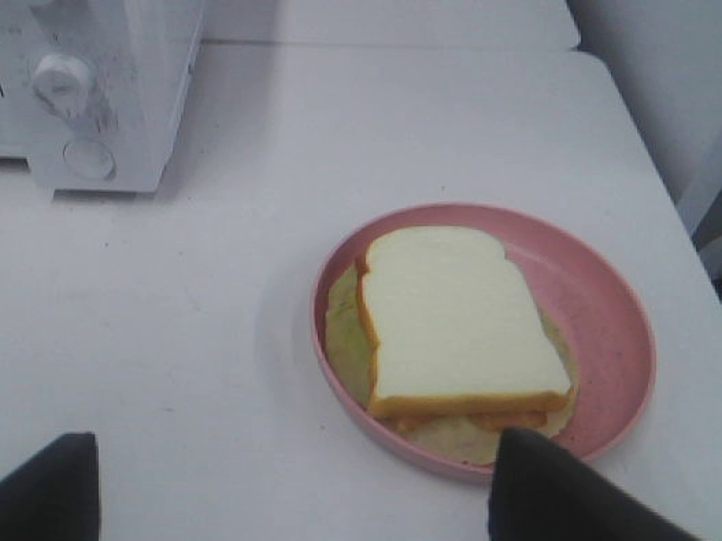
What's the sideways correction so the jaws line up with the sandwich at <454, 321>? I need it in centimetres. Roughly is fine.
=> Just about 10 cm right.
What's the sideways correction so the jaws line up with the pink plate at <606, 293>? I need it in centimetres. Roughly is fine.
=> Just about 20 cm right.
The pink plate at <606, 293>: still ahead of the fingertips after they advance 60 cm in the direction they face?
=> no
